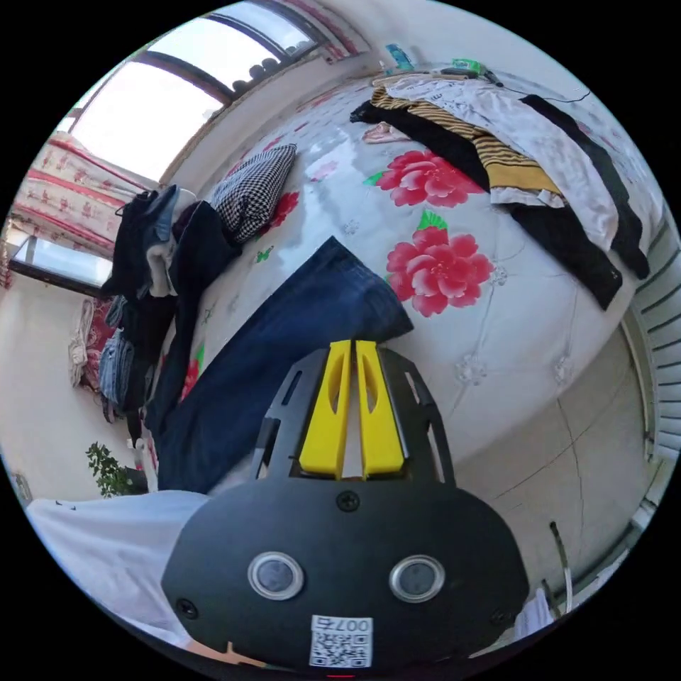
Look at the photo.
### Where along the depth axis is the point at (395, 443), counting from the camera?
I'd estimate 6.5 centimetres.

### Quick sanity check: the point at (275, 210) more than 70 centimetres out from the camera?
no

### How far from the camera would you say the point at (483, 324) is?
Estimated at 17.7 centimetres.

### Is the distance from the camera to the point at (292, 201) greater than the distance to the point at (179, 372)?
no

